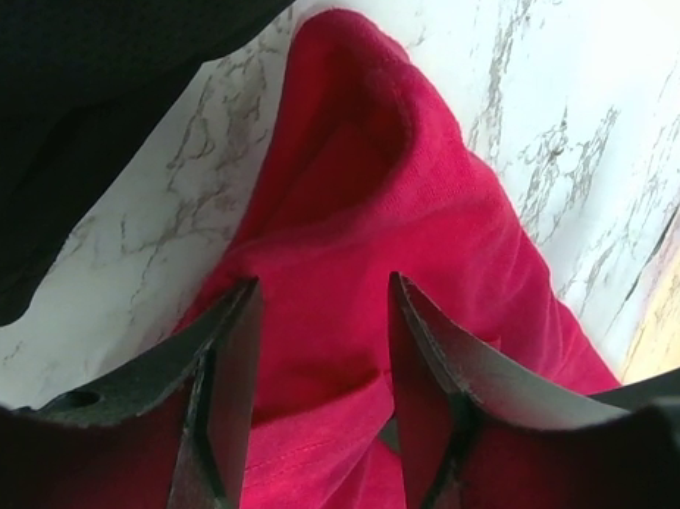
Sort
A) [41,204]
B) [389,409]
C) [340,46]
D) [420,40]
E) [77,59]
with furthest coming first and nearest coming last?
[389,409], [420,40], [340,46], [41,204], [77,59]

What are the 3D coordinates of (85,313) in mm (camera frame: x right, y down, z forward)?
(-56, 13, 126)

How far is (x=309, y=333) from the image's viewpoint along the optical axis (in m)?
0.163

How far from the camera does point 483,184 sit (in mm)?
171

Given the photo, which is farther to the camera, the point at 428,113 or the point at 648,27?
the point at 648,27

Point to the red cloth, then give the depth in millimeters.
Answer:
[363,160], 148 millimeters

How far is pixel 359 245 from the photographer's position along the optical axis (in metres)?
0.154

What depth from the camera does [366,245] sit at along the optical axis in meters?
0.155

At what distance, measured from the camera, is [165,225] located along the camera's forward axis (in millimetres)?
131

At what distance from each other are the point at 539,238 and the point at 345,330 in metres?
0.133

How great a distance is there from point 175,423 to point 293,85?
9.3 cm

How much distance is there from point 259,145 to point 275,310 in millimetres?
44

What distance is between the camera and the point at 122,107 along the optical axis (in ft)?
0.304

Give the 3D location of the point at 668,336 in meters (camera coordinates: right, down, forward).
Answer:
(0.279, 0.069, 0.497)

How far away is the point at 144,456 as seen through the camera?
0.057m

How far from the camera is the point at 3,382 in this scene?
119 millimetres

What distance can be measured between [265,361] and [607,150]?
20.8cm
